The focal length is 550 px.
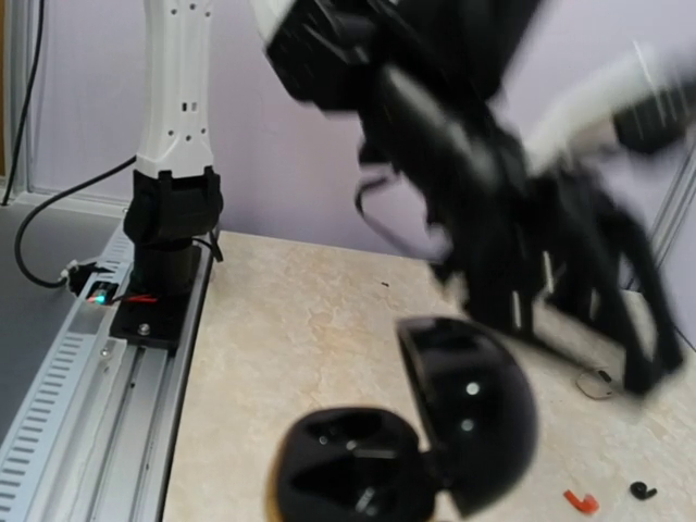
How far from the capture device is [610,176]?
84.0cm

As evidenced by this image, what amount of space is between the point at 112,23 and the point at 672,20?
79.3 centimetres

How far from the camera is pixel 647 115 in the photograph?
0.199 m

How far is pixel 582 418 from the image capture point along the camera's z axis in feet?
1.838

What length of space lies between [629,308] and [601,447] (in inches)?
15.66

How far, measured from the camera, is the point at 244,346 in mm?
553

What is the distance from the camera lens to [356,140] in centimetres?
76.8

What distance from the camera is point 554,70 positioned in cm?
74.2

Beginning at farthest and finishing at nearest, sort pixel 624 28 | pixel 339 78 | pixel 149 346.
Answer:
pixel 624 28, pixel 149 346, pixel 339 78

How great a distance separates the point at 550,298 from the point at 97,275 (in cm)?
52.7

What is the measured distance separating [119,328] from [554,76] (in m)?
0.659

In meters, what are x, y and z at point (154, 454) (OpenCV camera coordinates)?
(-0.147, 0.151, 0.410)

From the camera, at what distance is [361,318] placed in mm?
645

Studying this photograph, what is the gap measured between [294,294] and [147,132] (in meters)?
0.261

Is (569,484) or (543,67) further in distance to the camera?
(543,67)

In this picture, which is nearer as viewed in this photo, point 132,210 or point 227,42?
point 132,210

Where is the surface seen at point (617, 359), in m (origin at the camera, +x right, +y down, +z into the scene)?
(0.107, 0.038, 0.202)

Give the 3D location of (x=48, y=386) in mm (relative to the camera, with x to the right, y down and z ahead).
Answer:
(-254, 108, 440)

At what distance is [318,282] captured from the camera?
0.696 metres

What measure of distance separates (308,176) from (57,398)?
0.470m

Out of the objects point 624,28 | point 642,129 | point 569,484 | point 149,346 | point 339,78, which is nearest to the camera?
point 642,129

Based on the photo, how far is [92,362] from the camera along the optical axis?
479mm

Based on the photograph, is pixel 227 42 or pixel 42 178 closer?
pixel 227 42
